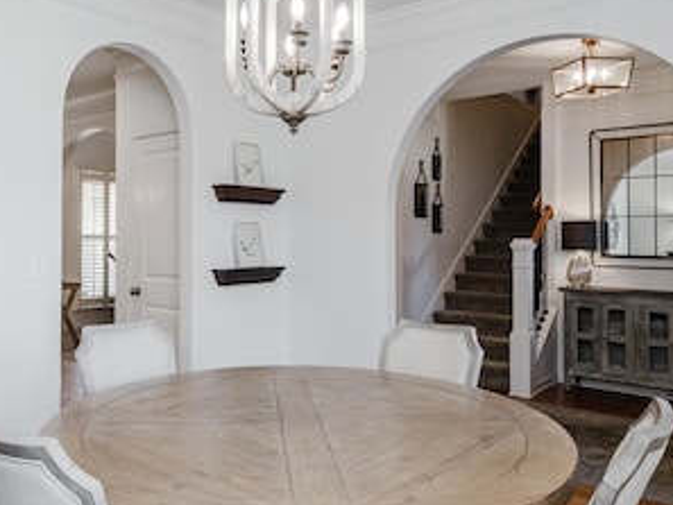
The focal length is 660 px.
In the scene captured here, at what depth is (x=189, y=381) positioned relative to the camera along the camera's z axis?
2373 mm

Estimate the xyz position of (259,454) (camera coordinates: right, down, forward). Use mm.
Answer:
(-197, 501, 1621)

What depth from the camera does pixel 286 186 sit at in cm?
441

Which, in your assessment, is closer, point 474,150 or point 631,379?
point 631,379

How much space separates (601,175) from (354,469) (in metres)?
4.99

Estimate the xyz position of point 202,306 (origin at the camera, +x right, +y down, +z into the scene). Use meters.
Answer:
(-0.81, 0.32, 3.85)

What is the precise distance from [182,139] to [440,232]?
3.37 m

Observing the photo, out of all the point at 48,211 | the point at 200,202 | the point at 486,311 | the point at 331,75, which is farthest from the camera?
the point at 486,311

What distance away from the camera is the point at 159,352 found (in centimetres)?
265

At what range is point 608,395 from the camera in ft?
18.1

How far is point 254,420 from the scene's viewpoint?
1908mm

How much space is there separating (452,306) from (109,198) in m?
4.84

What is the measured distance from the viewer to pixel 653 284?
5.66 m

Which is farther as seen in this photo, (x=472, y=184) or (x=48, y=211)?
(x=472, y=184)

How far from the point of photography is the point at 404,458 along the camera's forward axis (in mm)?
1621

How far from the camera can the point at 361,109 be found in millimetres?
4070

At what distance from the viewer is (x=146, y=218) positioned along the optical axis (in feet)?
14.1

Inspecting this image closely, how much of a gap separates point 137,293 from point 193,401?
2428 millimetres

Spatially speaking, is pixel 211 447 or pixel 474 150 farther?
pixel 474 150

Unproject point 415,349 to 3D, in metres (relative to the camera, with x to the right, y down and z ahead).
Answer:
(0.32, 0.41, 2.81)

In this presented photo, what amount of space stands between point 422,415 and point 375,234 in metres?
2.13

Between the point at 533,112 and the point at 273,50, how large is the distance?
7.02m

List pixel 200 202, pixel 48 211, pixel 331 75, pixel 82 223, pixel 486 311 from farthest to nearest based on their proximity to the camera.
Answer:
pixel 82 223
pixel 486 311
pixel 200 202
pixel 48 211
pixel 331 75
